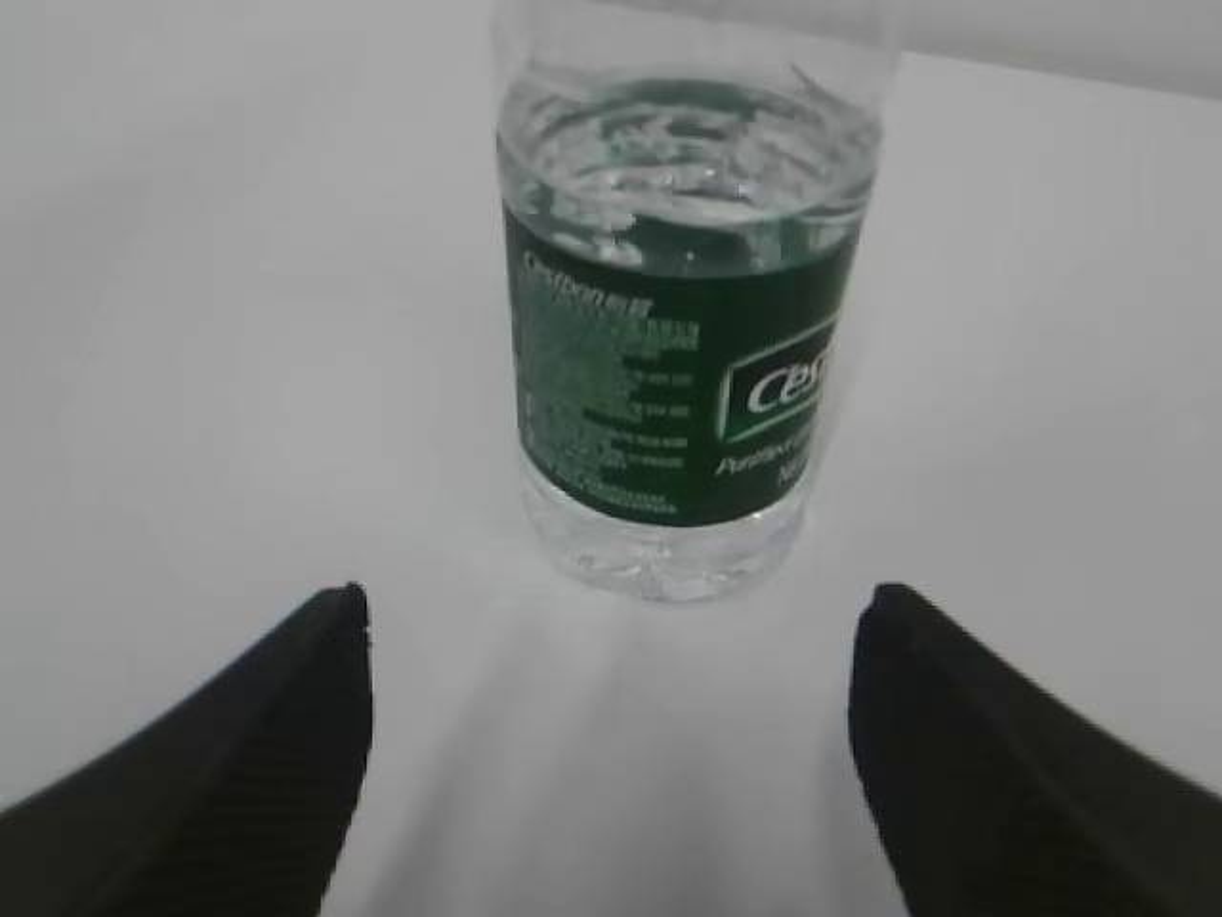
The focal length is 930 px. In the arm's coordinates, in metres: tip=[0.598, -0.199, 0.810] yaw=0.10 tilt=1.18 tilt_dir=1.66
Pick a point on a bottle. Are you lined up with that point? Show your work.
Bottle: pixel (690, 142)
Going straight down, the gripper lands at: (594, 786)
Gap right in the image: about 0.012 m
Gap up in the image: about 0.055 m
Image right, in the arm's axes = (cos(yaw), sin(yaw)) = (cos(0.10), sin(0.10)) = (0.995, 0.100)
Image up, in the arm's axes = (-sin(yaw), cos(yaw)) = (-0.100, 0.995)
Move = gap right * image right + gap up * image up = 0.012 * (0.995, 0.100) + 0.055 * (-0.100, 0.995) = (0.006, 0.056) m
Target = tip + move = (0.598, -0.199) + (0.006, 0.056) = (0.604, -0.143) m
Distance to move = sqrt(0.006^2 + 0.056^2) = 0.056 m
Lined up (within 0.02 m)? 0.056 >= 0.02, so no
